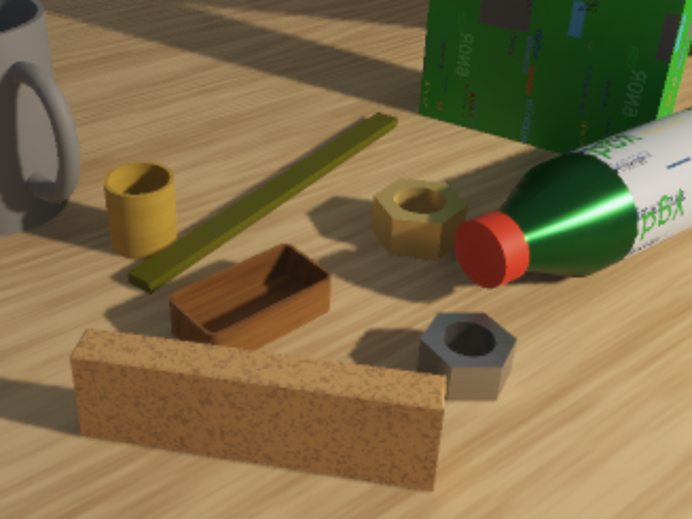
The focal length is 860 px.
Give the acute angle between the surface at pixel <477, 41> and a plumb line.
About 0 degrees.
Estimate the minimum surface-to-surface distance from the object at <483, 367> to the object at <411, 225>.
About 6 cm.
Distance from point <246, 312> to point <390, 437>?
About 10 cm.
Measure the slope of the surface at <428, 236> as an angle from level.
About 90 degrees.
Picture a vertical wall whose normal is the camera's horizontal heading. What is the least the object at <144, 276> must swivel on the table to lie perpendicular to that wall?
About 32 degrees.
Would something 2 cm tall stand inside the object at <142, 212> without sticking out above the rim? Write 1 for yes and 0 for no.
1
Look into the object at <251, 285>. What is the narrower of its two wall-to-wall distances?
About 3 cm.
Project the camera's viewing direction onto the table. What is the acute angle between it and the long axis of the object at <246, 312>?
About 46 degrees.
